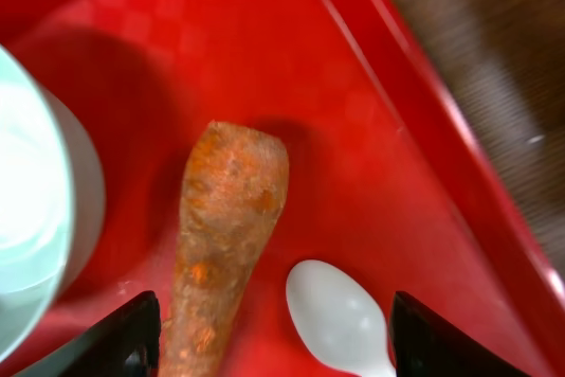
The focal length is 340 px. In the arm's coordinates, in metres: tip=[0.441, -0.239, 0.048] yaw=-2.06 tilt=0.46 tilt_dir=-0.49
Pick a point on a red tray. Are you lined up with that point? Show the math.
Red tray: pixel (158, 64)
Spot straight below the gripper: (275, 267)
Offset right in the image ≈ -0.050 m
Offset up in the image ≈ 0.085 m
Image right, in the arm's axes = (cos(yaw), sin(yaw)) = (cos(-2.06), sin(-2.06)) = (-0.470, -0.883)
Image up, in the arm's axes = (-sin(yaw), cos(yaw)) = (0.883, -0.470)
Move = offset right × image right + offset up × image up = -0.050 × (-0.470, -0.883) + 0.085 × (0.883, -0.470) = (0.099, 0.004) m
Goal = tip + move = (0.441, -0.239) + (0.099, 0.004) = (0.540, -0.235) m
Distance to move = √(0.099² + 0.004²) = 0.099 m
Lined up (within 0.02 m)? 0.099 ≥ 0.02, so no
